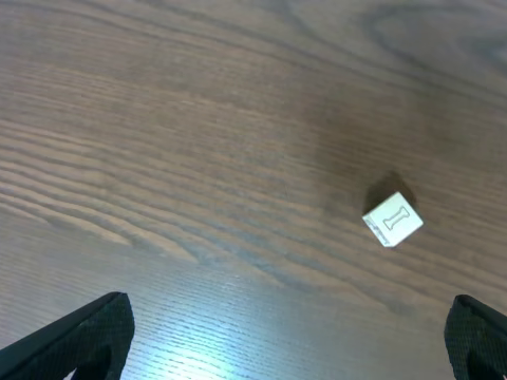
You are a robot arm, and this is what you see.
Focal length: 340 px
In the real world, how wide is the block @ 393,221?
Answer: 0.034 m
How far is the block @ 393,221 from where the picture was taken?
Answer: 0.258 m
